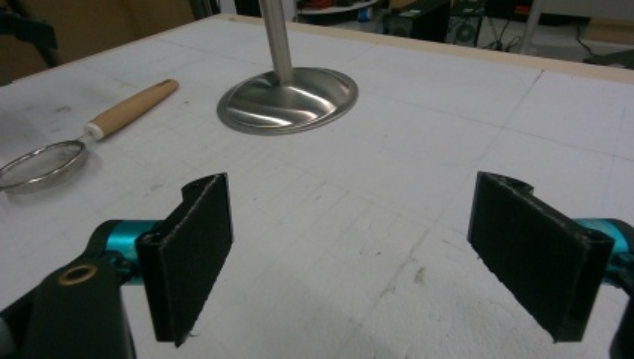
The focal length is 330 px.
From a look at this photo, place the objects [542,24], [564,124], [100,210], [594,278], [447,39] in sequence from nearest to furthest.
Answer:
[594,278], [100,210], [564,124], [447,39], [542,24]

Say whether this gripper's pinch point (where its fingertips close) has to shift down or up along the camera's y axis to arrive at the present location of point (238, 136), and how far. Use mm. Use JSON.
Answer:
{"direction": "up", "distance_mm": 44}

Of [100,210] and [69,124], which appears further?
[69,124]

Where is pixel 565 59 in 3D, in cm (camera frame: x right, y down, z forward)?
(142.6, -68.6, 184.3)

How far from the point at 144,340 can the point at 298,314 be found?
75mm

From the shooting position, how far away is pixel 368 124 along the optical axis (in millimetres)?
284

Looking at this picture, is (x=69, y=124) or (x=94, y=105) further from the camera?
(x=94, y=105)

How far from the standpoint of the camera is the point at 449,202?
0.669ft

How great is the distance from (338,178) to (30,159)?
291 mm

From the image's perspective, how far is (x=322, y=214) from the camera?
0.679ft

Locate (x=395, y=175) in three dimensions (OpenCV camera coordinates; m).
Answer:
(0.055, -0.002, 0.228)

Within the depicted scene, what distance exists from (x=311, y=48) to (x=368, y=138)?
9.58 inches

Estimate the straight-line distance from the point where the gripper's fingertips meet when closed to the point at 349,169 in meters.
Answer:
0.13

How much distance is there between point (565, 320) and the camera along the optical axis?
0.223ft

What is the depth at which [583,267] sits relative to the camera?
63 millimetres

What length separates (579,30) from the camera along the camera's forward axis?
2.14m

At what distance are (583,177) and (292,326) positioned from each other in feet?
0.67

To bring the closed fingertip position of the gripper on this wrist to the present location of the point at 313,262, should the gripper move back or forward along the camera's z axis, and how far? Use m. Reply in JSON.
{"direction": "forward", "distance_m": 0.067}

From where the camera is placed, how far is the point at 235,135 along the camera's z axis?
29.4 centimetres

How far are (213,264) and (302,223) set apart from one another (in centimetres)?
11.6

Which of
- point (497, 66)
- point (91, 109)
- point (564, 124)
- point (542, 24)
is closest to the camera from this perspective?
point (564, 124)

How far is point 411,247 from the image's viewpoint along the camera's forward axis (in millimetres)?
181

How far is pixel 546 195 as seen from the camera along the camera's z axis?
200mm

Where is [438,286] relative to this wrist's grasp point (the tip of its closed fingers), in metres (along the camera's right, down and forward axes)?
(0.052, 0.047, 0.049)

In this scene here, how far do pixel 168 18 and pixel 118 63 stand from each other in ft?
5.18

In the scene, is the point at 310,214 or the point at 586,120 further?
the point at 586,120

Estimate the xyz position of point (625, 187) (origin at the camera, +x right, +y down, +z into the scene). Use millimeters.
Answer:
(189, 5, 198)
